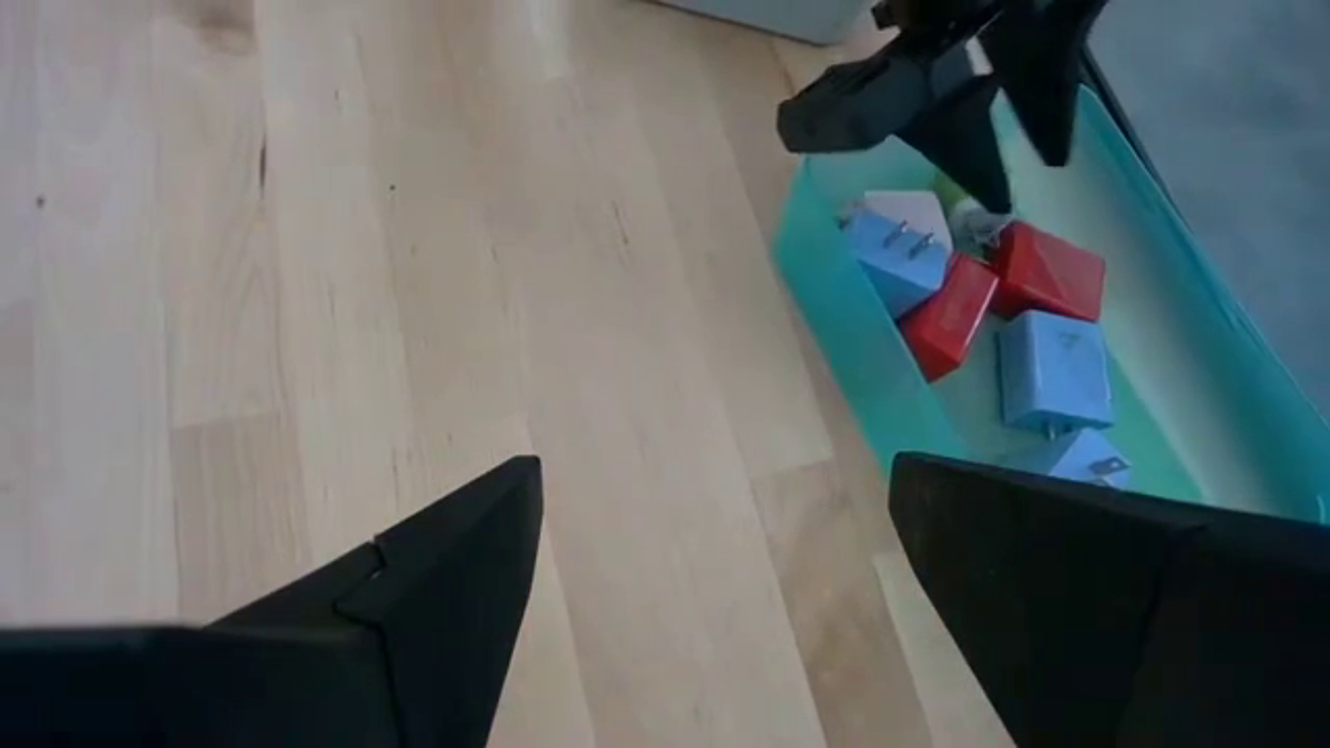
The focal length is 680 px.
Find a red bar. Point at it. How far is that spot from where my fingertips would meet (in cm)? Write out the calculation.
Where the fingertips would meet: at (727, 485), depth ≈ 10.9 cm
Red bar: at (940, 329), depth ≈ 30.7 cm
Forward = object depth − fingertip depth = 30.7 − 10.9 = 19.8 cm
Right of the fingertips ≈ 11.6 cm
Down from the fingertips ≈ -3.7 cm
Straight-line distance = √(forward² + right² + down²) = √(19.8² + 11.6² + (-3.7)²) = 23.2 cm
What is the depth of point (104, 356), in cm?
27.7
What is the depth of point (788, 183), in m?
0.38
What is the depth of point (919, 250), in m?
0.30
